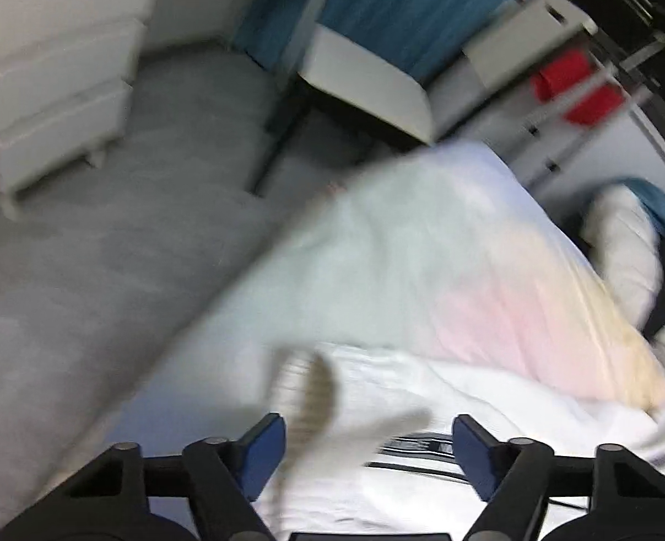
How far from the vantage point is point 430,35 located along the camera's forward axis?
1409 mm

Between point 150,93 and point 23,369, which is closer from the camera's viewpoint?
point 23,369

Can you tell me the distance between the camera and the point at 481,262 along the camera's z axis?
396 mm

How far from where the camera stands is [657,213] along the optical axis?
1.11 meters

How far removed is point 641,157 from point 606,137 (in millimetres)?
164

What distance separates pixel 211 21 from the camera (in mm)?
1531

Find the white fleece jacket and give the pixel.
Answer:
(477, 408)

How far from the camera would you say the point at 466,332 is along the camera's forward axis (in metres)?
0.34

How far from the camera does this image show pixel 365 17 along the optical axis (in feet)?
4.85

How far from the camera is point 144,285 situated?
0.98 m

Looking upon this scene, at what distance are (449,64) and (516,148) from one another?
0.40 meters

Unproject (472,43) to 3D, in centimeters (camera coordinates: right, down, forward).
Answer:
(43.9, -76.6, 118.4)

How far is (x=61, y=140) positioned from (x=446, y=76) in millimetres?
1206

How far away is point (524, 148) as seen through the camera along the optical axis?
1.38 m

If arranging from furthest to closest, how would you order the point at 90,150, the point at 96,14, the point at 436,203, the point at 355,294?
1. the point at 90,150
2. the point at 96,14
3. the point at 436,203
4. the point at 355,294

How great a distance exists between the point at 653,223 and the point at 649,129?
42.4 cm

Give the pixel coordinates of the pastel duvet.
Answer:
(422, 247)

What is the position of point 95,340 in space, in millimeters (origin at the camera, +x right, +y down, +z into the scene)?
(-554, 144, 846)

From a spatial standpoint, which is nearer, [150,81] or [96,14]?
[96,14]
